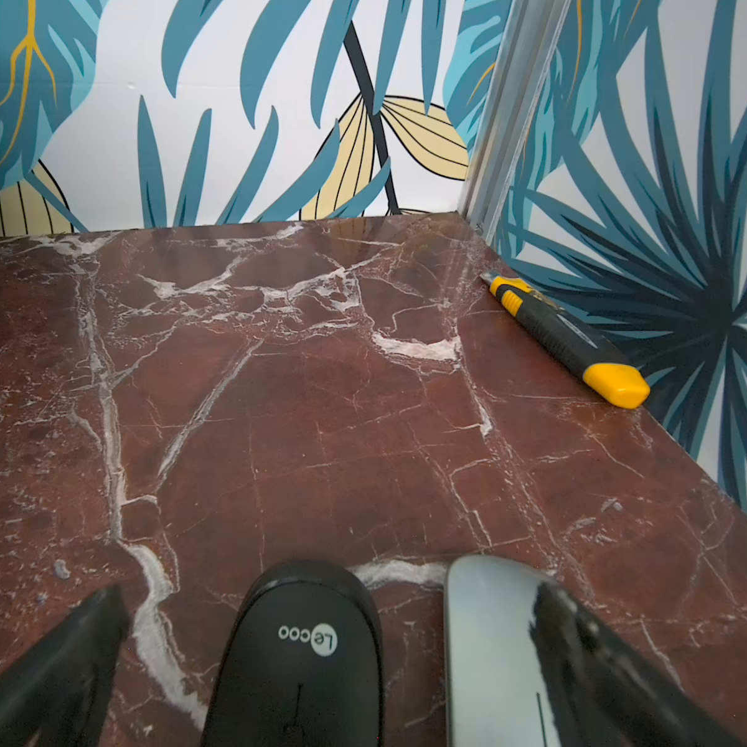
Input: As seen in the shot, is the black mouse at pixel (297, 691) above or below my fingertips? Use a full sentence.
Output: The black mouse at pixel (297, 691) appears below the fingertips in the shot.
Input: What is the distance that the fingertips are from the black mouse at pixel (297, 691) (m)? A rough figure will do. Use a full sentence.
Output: Measured at the fingertips, my distance to the black mouse at pixel (297, 691) is 0.06 metres.
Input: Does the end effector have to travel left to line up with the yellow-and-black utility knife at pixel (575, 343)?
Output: No.
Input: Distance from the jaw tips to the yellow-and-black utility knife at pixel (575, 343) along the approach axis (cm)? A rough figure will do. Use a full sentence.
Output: The remaining forward travel before the fingers are even with the yellow-and-black utility knife at pixel (575, 343) is 20 centimetres.
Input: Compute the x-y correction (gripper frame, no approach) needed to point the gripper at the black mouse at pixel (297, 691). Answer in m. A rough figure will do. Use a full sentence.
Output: In the gripper frame, pointing the fingers straight at the black mouse at pixel (297, 691) calls for a shift of 0.01 metres left and 0.06 metres down.
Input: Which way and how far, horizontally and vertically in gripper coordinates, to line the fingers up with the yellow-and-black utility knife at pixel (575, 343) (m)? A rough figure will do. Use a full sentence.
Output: The sideways and vertical offset from the gripper's axis to the yellow-and-black utility knife at pixel (575, 343) is 0.17 metres right and 0.03 metres down.
